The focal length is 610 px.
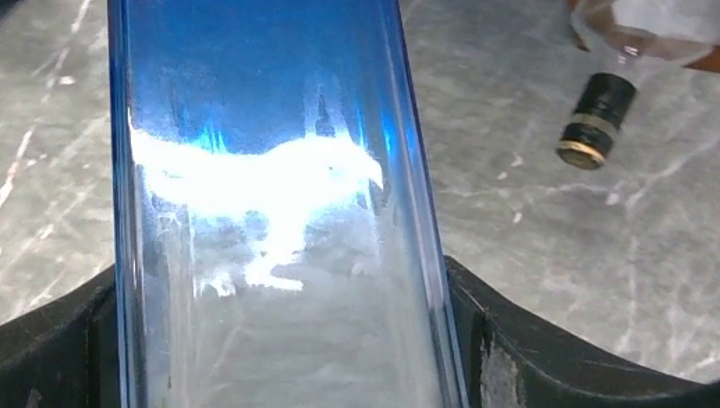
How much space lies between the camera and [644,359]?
1.483 feet

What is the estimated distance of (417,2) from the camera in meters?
0.442

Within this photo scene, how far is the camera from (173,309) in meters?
0.101

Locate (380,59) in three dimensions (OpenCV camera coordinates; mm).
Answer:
(4, -28, 118)

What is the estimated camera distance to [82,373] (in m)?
0.092

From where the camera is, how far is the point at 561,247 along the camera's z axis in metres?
0.447

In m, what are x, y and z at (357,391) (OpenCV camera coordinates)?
(-0.001, 0.031, 0.101)

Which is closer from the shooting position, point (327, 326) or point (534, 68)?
point (327, 326)

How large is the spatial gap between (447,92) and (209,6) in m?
0.340

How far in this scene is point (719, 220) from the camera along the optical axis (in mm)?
470

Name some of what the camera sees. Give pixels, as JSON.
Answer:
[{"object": "blue square glass bottle", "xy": [280, 209]}]

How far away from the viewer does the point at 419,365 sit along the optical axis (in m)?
0.104

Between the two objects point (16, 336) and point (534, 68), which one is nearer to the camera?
point (16, 336)

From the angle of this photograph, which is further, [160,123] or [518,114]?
[518,114]

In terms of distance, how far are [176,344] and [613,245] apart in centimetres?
41.5

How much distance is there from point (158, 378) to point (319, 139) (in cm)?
5.0

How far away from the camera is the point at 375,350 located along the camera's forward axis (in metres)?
0.104
